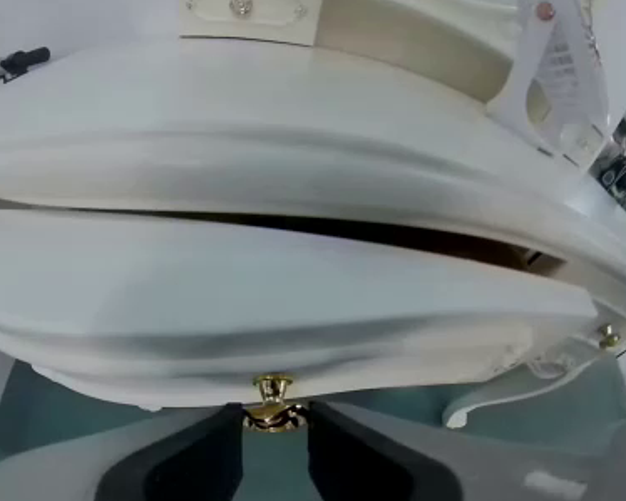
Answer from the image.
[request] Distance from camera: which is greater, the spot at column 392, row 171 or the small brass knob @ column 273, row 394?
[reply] The small brass knob @ column 273, row 394 is farther.
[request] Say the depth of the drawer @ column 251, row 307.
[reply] It's about 95 mm away.
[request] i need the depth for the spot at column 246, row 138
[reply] That's 88 mm.
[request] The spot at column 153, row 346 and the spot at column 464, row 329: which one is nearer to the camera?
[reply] The spot at column 153, row 346.
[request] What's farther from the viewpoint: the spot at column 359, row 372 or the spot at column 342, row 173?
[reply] That would be the spot at column 359, row 372.
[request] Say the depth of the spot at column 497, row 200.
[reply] Roughly 94 mm.
